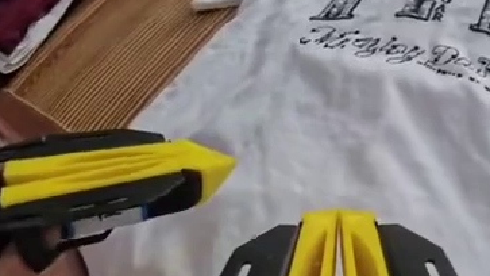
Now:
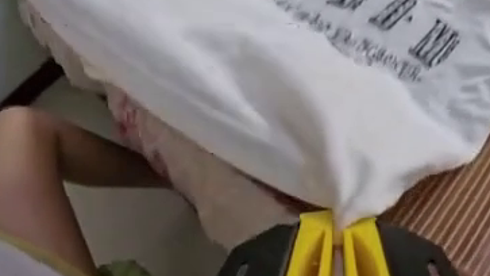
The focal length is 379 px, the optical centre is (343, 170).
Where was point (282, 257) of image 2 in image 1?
on the gripper
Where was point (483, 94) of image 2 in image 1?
out of view
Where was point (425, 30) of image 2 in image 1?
out of view
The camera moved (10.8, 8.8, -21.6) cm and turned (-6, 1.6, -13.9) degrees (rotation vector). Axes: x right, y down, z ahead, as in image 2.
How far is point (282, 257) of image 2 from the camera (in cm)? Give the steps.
Same point in image 1: it moves with the camera, so can't triangulate
Depth ≈ 9.4 cm
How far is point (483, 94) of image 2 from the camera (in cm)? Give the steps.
Same point in image 1: out of view, so can't triangulate
Depth ≈ 46.8 cm
